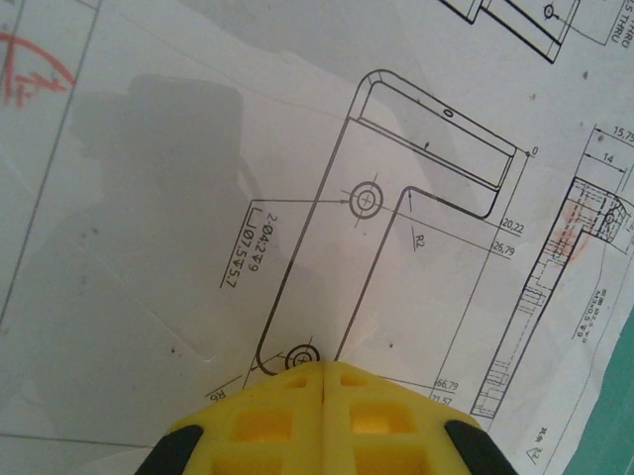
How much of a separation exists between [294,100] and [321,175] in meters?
0.015

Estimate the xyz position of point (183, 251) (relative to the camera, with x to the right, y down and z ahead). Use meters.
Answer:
(-0.025, 0.003, 0.073)

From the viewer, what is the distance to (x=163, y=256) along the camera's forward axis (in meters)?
0.072

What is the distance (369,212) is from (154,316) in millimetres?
48

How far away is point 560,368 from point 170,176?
12.3 cm

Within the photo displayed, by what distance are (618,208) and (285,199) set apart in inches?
3.95

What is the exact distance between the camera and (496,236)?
0.097 m

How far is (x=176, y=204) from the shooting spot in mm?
70

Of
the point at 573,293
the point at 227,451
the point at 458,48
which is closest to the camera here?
the point at 227,451

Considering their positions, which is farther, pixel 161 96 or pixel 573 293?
pixel 573 293

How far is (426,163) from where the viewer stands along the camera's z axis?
86 millimetres

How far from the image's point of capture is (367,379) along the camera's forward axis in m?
0.080

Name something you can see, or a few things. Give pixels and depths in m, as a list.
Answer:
- bracket drawing (396, 198): 0.086 m

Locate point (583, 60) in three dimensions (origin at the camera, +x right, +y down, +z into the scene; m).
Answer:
(0.068, -0.045, 0.098)

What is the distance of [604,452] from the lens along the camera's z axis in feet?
0.439

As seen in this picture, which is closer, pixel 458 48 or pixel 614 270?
pixel 458 48

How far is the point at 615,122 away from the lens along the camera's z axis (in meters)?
0.106

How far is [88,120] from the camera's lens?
0.063m
